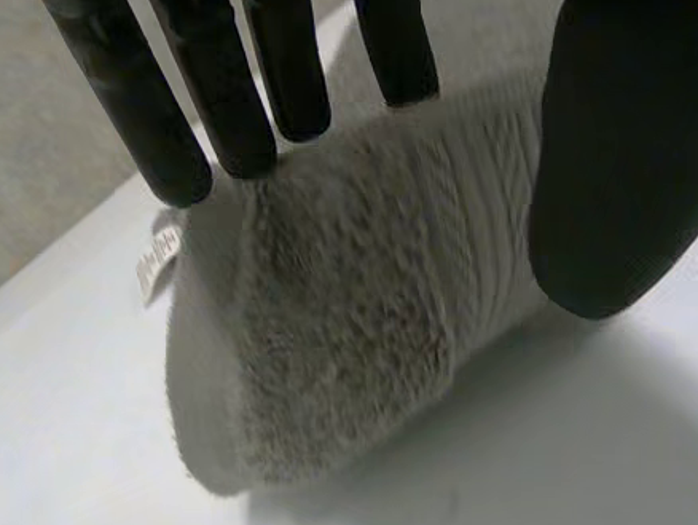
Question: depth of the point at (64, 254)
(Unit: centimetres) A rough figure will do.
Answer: 59 centimetres or so.

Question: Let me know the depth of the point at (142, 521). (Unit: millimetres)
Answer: Roughly 246 millimetres from the viewpoint.

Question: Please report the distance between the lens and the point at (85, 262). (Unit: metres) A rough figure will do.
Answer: 0.53 metres from the camera.

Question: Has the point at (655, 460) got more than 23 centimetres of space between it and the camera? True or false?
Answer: false

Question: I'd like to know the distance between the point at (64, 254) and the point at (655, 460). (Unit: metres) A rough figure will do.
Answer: It's about 0.56 metres.

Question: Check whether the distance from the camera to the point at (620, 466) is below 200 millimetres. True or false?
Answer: true

